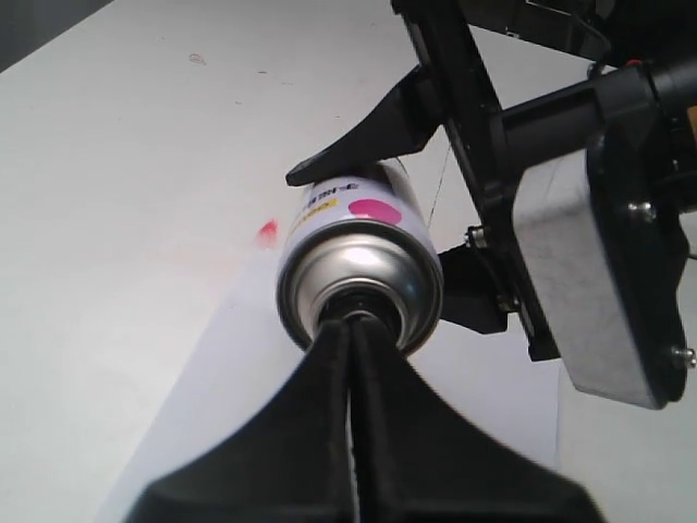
**Question:** With 2 cm more along my pointing direction, would I still be short of the spray can located at x=365, y=256? Yes or no?
**Answer:** yes

**Question:** Before approaching the spray can located at x=365, y=256, how far must I move horizontally and vertically to be lined up?
**Answer:** 0.4 cm right, then 1.2 cm up

